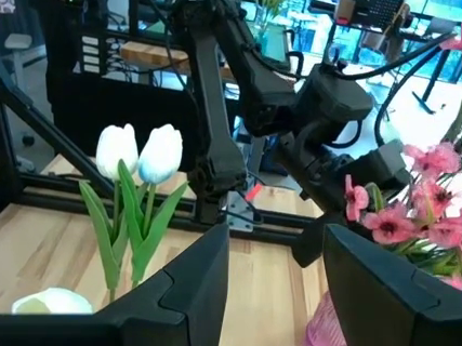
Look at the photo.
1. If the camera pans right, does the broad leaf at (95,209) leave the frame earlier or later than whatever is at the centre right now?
Earlier.
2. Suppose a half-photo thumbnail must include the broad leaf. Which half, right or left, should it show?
Left.
